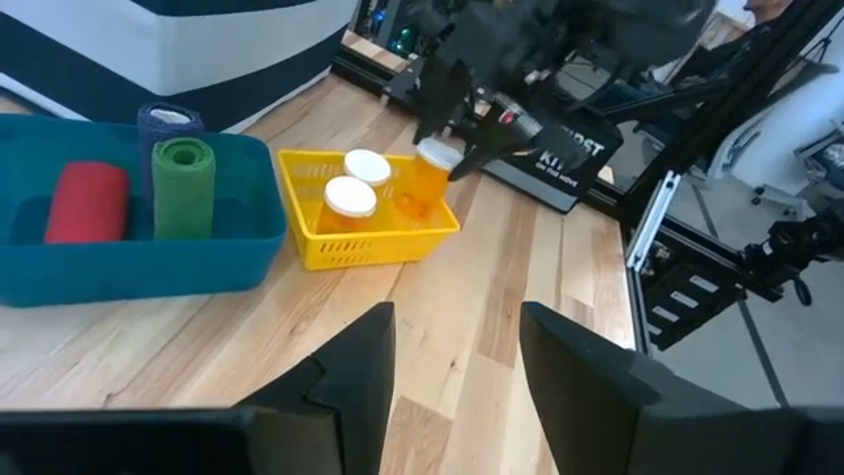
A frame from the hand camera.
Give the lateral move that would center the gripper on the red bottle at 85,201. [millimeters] Looks like 252 millimeters to the left.
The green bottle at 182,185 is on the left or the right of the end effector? Easy: left.
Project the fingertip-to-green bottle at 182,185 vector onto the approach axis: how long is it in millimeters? 171 millimeters along the approach axis.
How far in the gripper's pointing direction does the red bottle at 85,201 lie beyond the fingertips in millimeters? Around 195 millimeters to go.
